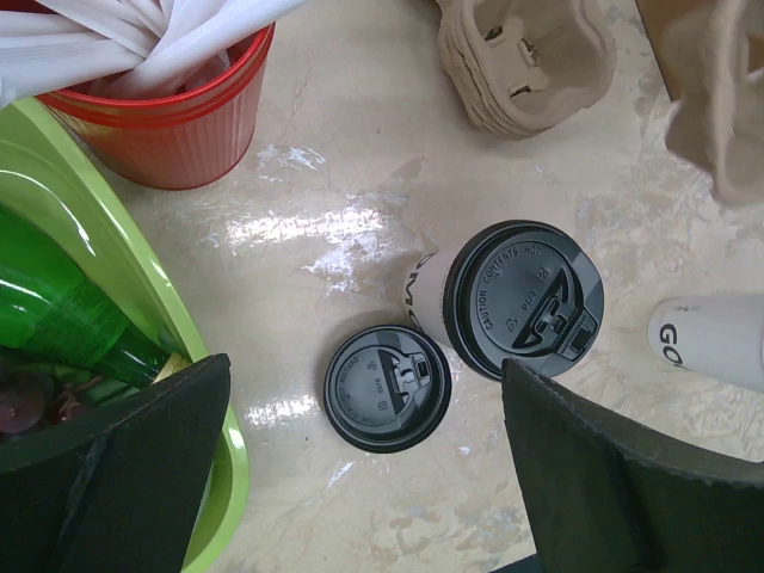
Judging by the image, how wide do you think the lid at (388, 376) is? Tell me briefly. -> Around 9.1 cm, I'd say.
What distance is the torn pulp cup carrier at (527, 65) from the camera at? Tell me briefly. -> Roughly 33.5 cm from the viewpoint.
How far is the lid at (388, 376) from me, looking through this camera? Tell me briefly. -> 33.7 cm from the camera.
